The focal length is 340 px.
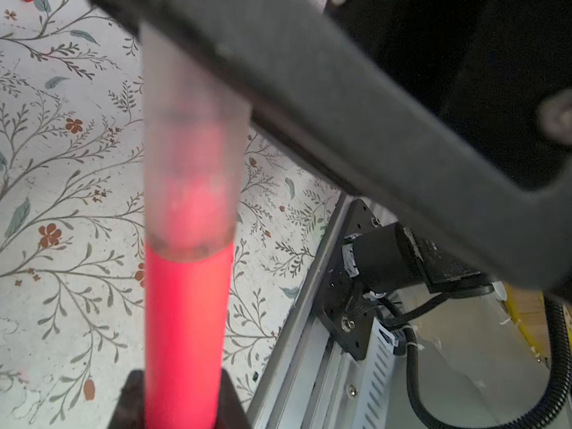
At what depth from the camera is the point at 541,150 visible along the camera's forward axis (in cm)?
6.4

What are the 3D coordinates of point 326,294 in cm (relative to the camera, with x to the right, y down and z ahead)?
(3.4, 7.4, 37.3)

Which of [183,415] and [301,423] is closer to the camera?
[183,415]

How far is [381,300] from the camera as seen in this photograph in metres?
0.441

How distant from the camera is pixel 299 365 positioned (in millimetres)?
326

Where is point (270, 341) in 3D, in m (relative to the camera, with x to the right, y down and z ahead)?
(-0.016, 0.102, 0.311)

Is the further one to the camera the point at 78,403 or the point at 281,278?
the point at 281,278

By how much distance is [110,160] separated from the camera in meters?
0.247

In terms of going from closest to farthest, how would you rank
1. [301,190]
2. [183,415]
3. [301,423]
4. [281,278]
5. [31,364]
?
[183,415] < [31,364] < [301,423] < [281,278] < [301,190]

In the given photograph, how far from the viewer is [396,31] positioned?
0.074 metres

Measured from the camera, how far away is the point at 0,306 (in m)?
0.160

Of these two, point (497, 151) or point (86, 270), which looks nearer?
point (497, 151)

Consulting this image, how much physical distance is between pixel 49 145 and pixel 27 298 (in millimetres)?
104

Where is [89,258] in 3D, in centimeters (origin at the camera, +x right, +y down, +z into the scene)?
(-13.2, 2.9, 20.9)

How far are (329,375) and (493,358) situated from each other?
385mm

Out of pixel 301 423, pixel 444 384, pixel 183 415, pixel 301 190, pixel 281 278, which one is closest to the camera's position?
pixel 183 415

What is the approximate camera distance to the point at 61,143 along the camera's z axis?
21.9 centimetres

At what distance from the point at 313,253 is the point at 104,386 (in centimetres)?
25.8

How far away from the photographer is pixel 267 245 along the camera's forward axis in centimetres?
35.3

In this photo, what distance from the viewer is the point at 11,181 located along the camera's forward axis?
0.603 ft

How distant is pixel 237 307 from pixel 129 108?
7.45 inches

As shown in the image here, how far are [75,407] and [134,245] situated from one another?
10.2cm

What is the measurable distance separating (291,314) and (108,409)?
0.186m
